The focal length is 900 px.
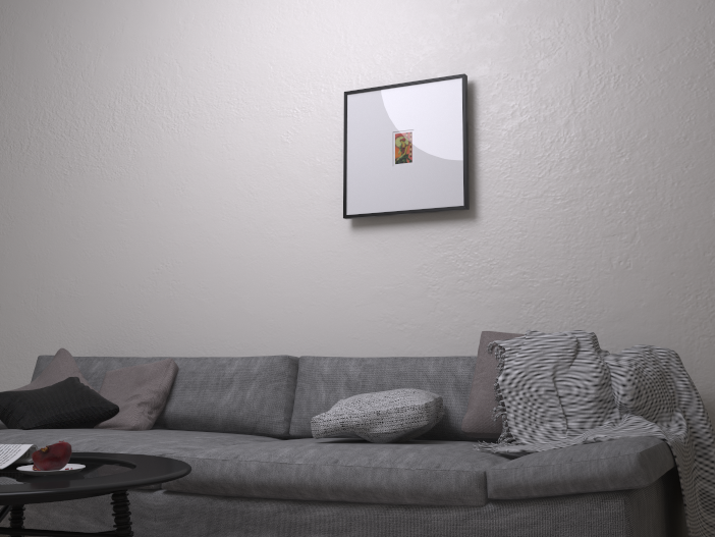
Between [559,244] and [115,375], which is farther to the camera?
[115,375]

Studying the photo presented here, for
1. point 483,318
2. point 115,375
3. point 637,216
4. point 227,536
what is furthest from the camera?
point 115,375

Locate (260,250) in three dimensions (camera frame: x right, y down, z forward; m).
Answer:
(-0.45, -0.09, 4.21)

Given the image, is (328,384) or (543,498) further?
(328,384)

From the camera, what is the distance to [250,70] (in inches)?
171

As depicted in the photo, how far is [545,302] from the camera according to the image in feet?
11.7

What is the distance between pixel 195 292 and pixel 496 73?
5.78 feet

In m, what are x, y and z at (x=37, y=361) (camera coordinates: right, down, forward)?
(-1.55, 0.45, 4.39)

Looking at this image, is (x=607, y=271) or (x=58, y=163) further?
(x=58, y=163)

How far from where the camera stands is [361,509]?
2.59 m

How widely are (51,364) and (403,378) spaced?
67.5 inches

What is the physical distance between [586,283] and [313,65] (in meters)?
1.63

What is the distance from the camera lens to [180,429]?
12.9ft

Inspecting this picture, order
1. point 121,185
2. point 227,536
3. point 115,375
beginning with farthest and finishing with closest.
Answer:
1. point 121,185
2. point 115,375
3. point 227,536

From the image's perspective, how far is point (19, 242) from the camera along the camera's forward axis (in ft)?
16.2

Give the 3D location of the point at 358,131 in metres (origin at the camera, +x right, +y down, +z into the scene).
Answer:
(0.00, -0.60, 3.96)

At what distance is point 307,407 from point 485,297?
0.84m

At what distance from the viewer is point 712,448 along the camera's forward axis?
295cm

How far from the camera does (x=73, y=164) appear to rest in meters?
4.81

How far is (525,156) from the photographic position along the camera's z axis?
367 centimetres

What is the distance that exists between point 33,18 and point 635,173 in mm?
3493

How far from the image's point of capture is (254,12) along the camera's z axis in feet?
14.3

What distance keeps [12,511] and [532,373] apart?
167 cm
